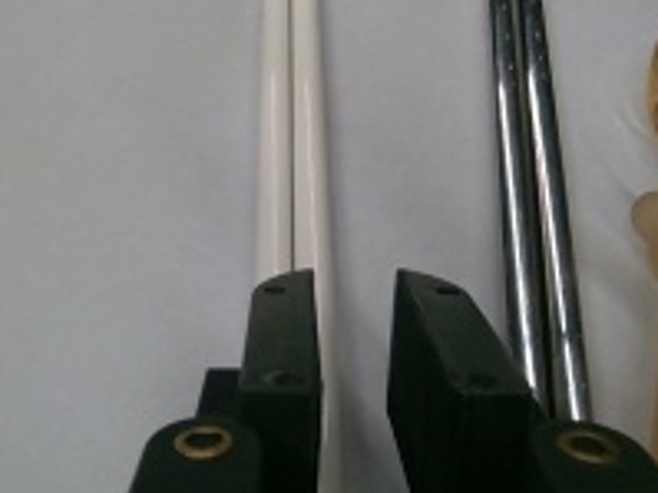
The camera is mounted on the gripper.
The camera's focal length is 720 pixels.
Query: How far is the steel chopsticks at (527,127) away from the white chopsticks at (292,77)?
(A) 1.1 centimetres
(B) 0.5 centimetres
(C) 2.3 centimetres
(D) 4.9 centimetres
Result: D
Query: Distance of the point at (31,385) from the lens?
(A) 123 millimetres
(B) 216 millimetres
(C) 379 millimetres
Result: A
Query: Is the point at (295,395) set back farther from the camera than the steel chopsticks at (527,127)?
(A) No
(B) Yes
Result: A
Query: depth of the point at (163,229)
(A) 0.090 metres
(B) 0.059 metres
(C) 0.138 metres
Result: C
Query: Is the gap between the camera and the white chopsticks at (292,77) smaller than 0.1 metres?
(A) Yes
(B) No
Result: B
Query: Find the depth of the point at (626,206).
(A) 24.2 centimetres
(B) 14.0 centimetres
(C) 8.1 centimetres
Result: B
